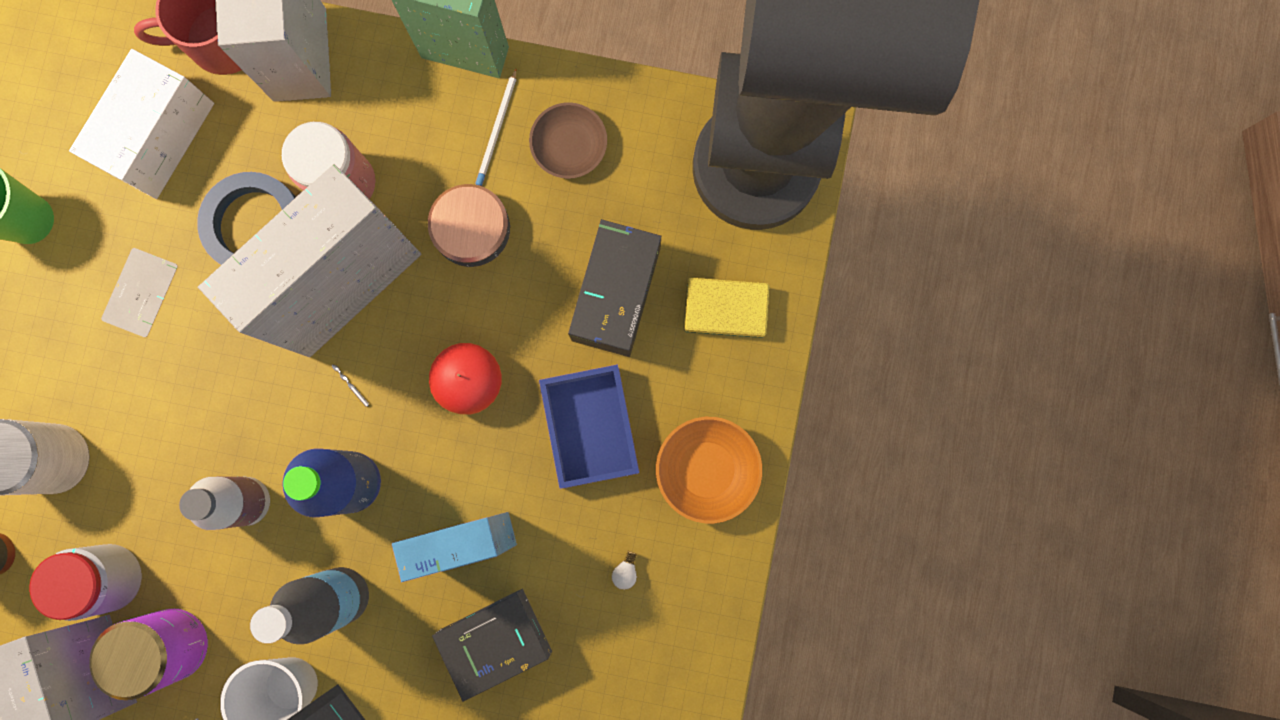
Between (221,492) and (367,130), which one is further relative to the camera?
(367,130)

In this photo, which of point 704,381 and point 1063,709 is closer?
point 704,381

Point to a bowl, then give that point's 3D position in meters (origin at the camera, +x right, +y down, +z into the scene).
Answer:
[568,140], at (-0.079, -0.241, 1.220)

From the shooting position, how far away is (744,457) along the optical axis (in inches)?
46.24

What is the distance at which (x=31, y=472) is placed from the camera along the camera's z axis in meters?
1.079

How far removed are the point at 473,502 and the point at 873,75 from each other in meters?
0.725

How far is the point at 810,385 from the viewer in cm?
212.1

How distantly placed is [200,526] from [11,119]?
20.62 inches

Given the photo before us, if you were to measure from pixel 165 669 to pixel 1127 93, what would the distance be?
6.495 ft

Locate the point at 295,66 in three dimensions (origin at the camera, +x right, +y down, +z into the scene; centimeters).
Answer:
(-35.2, -30.0, 113.4)

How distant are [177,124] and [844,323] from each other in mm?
1313

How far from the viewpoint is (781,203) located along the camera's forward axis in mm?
1181

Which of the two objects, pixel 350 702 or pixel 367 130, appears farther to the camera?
pixel 367 130

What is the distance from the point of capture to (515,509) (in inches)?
46.54

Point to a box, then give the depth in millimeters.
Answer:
(311, 267), 995 millimeters

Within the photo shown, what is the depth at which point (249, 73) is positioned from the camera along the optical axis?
3.747 ft

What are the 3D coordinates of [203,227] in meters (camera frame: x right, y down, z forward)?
(-0.468, -0.142, 1.189)

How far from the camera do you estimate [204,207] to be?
1.191 meters

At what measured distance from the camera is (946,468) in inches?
82.87
